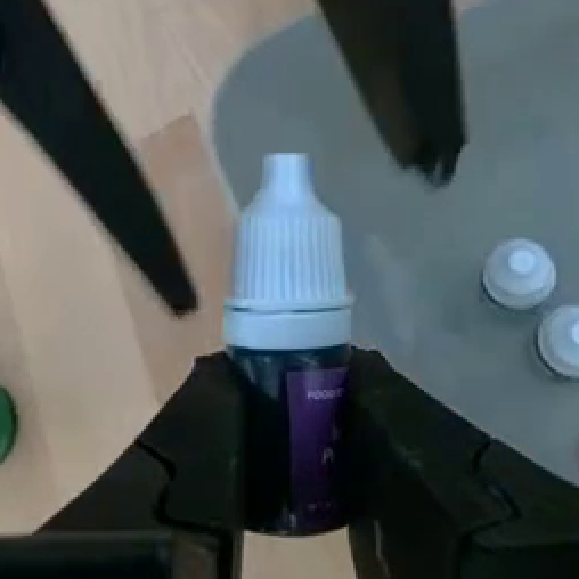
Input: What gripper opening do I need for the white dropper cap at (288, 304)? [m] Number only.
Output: 0.014
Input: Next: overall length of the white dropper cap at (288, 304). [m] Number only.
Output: 0.026
